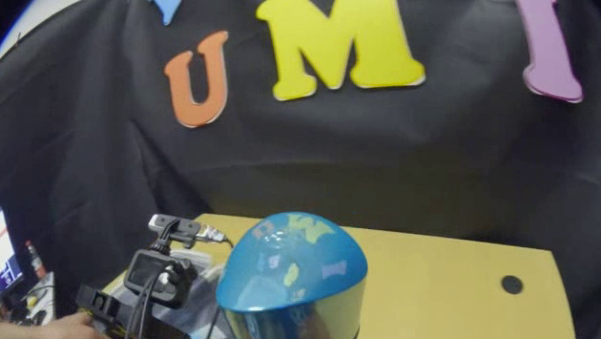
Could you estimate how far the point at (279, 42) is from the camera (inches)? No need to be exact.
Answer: 30 in
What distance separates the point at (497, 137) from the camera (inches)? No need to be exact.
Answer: 22 in
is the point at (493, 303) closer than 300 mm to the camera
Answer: no
